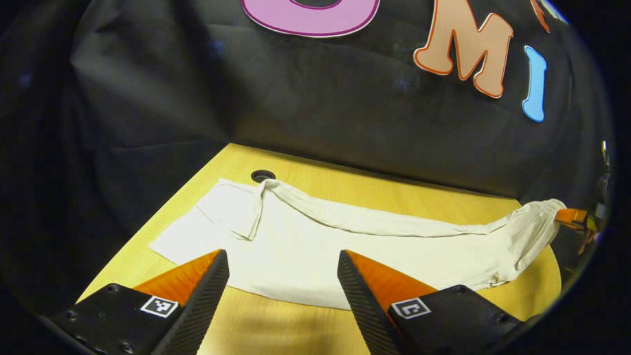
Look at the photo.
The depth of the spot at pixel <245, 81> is 42.3 cm.
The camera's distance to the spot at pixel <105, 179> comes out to 41.4 cm.
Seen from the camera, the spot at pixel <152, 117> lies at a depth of 41.9 cm.
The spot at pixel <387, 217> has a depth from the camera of 43.2 cm.
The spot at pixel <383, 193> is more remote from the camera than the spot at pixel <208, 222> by 18.7 cm.
